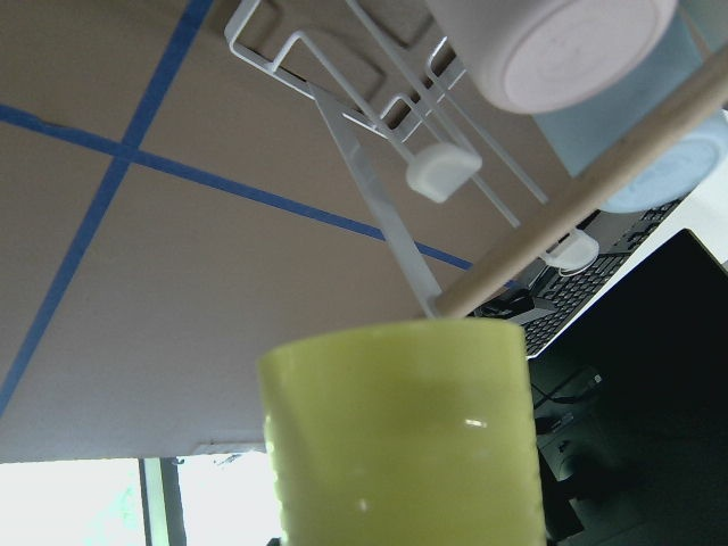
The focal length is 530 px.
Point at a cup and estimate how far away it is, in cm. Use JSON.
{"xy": [400, 432], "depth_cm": 9.2}
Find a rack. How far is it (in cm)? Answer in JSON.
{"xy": [701, 96], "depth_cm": 15.8}
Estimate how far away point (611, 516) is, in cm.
58.0
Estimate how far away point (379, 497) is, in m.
0.091
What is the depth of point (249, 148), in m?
0.328
